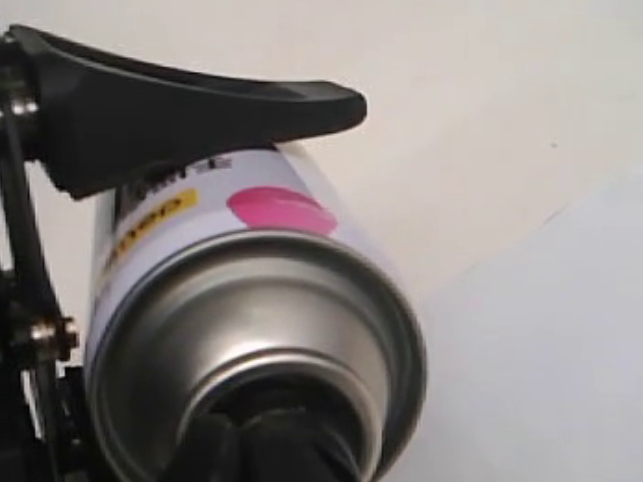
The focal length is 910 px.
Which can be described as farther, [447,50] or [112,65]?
[447,50]

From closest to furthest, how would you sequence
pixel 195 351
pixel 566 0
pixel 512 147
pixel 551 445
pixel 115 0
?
pixel 195 351 < pixel 551 445 < pixel 512 147 < pixel 566 0 < pixel 115 0

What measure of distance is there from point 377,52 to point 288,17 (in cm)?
8.3

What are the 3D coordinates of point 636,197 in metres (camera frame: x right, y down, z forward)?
(0.104, -0.014, 0.320)

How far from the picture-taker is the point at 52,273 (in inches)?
18.11

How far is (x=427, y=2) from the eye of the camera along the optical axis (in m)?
0.454

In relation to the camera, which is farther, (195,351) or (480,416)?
(480,416)

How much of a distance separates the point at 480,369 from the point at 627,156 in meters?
0.094

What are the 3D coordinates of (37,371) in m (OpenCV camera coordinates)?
(-0.062, 0.029, 0.194)

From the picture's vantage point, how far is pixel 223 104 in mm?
197

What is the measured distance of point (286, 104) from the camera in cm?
20.6

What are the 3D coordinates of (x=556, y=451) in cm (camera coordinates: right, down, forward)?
(6.8, 6.2, 27.4)

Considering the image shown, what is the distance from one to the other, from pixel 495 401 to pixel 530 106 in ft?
0.437

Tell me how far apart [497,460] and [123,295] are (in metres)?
0.163

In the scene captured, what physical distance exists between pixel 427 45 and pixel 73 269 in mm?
203

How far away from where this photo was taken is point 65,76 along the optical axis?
0.599 ft

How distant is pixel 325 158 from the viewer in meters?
0.414

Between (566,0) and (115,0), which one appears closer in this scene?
(566,0)

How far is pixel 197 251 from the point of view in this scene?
6.03 inches

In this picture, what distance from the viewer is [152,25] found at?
0.582 meters

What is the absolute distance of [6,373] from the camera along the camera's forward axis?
0.176 metres

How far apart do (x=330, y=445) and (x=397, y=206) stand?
0.243 metres

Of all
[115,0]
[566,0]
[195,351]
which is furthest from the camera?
[115,0]
